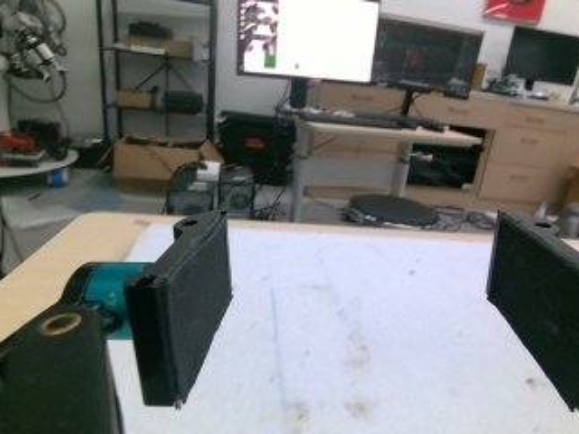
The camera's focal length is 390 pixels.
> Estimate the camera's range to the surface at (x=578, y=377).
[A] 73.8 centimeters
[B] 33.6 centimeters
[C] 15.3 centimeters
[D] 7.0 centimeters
[D]
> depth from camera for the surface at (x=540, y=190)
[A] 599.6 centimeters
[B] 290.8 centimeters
[B]
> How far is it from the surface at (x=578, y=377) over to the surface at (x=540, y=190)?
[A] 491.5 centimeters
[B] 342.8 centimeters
[B]
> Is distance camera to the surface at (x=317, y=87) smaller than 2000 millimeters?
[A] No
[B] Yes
[A]
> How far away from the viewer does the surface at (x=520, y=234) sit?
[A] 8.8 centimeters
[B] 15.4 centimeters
[A]
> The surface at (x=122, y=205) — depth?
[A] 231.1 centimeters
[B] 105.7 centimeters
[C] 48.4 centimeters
[A]
